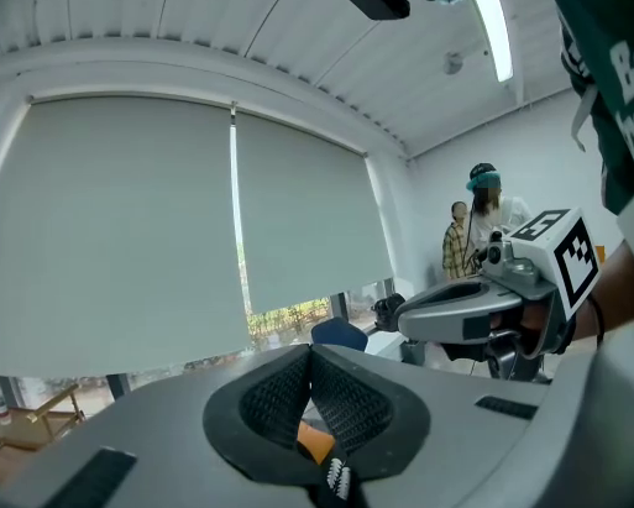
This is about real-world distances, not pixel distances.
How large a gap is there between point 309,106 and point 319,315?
252.2 centimetres

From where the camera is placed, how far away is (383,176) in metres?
2.593

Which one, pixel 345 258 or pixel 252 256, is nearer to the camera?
pixel 252 256

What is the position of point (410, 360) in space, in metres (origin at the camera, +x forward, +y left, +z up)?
(1.815, -1.062, -1.196)

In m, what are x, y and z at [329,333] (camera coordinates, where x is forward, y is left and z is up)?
(1.232, -0.088, -0.550)

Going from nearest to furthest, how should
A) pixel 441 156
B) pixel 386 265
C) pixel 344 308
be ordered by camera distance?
1. pixel 344 308
2. pixel 386 265
3. pixel 441 156

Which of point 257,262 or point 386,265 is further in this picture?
point 386,265

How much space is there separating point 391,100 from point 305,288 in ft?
10.888

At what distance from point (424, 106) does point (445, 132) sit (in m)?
0.690

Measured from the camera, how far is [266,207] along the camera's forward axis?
1.479 meters

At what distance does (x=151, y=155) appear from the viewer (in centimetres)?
96.9

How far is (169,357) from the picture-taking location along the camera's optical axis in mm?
844

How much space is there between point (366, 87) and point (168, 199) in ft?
9.854

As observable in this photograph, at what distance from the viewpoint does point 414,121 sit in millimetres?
3050

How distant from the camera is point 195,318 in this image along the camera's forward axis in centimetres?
100.1

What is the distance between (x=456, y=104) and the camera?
92.93 inches

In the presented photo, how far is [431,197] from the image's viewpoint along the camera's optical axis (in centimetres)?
314.9

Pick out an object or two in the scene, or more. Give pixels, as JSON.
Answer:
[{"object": "window blinds", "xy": [121, 237]}]
